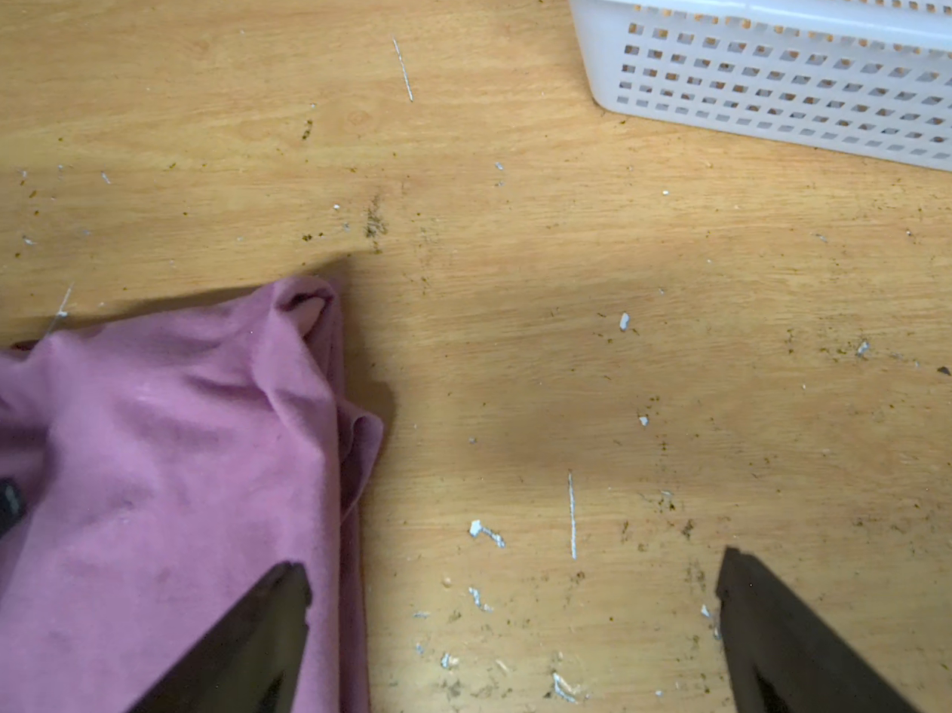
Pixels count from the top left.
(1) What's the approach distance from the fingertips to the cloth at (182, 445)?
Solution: 10.1 centimetres
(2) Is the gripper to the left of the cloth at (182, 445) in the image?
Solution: no
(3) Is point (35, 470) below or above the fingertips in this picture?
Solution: above
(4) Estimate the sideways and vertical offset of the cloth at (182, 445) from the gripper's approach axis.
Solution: 13.2 centimetres to the left, 5.8 centimetres down
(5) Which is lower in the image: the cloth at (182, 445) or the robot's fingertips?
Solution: the robot's fingertips
